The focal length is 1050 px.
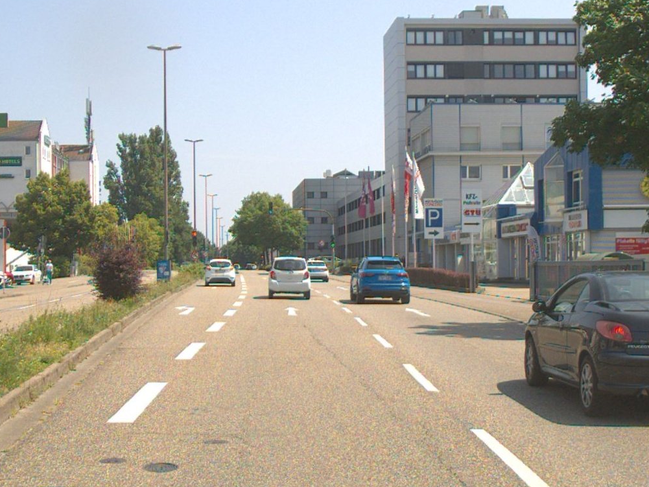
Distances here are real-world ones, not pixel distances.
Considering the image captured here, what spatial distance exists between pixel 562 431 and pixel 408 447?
173 cm

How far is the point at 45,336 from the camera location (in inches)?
627

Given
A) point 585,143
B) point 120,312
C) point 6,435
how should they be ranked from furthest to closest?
point 120,312, point 585,143, point 6,435

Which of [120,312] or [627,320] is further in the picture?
[120,312]

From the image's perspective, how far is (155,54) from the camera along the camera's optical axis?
4538 centimetres

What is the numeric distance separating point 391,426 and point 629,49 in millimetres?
14739

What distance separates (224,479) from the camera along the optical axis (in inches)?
299

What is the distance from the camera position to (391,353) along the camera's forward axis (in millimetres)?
17814

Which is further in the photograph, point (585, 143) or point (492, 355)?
point (585, 143)

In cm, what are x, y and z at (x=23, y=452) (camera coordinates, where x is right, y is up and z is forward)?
(-248, -164, 854)

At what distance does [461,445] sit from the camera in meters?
9.13

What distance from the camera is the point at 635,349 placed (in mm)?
9454

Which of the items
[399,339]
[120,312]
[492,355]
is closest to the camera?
[492,355]

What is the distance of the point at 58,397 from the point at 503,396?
5.16 m

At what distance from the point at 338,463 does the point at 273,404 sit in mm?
3531

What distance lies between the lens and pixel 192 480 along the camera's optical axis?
7.56 m

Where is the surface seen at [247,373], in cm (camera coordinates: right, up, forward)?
(-109, -175, 1470)

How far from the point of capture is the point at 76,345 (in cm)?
1614

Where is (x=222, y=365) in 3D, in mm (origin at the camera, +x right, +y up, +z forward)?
(-1532, -1750, 15713)

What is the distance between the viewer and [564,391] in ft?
39.7

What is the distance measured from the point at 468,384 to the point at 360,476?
5.90m

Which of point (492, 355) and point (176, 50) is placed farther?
point (176, 50)

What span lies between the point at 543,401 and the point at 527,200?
56719 millimetres
